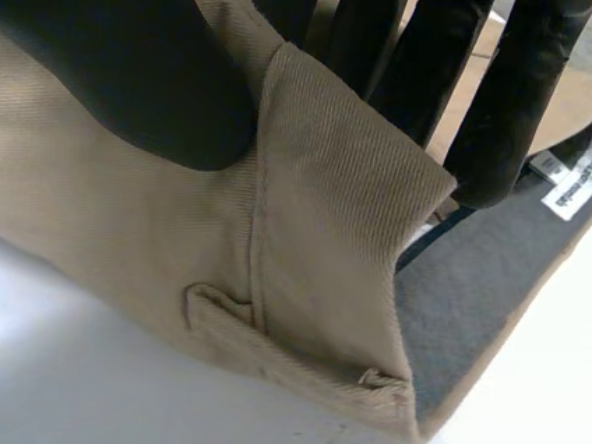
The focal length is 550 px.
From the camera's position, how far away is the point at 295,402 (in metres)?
0.285

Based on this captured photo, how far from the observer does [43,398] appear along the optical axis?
250 mm

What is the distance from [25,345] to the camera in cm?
25.9

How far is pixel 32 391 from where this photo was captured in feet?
0.819

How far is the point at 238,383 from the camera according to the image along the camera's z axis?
28.1 centimetres

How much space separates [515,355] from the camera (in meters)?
0.345
